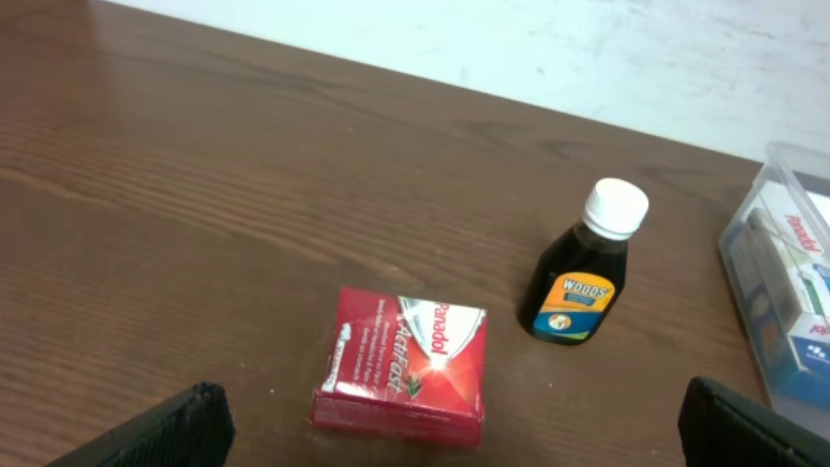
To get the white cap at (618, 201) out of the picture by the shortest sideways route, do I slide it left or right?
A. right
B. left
A

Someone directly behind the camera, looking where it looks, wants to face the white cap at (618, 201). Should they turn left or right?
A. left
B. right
B

